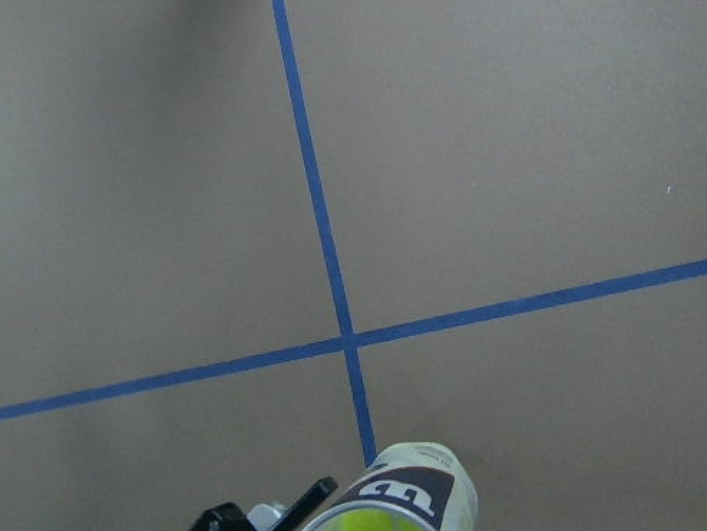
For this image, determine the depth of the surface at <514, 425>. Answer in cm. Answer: 46.6 cm or so.
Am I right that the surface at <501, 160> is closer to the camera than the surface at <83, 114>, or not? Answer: Yep
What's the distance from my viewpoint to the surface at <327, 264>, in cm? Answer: Looks like 50.4 cm.
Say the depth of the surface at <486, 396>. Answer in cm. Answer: 47.1 cm, roughly.
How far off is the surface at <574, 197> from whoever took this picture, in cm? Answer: About 47.5 cm from the camera.
